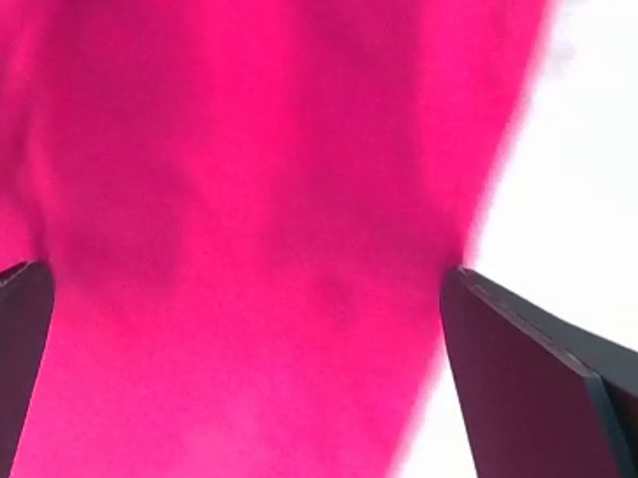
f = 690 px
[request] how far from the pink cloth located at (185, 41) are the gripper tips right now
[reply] 0.052 m.
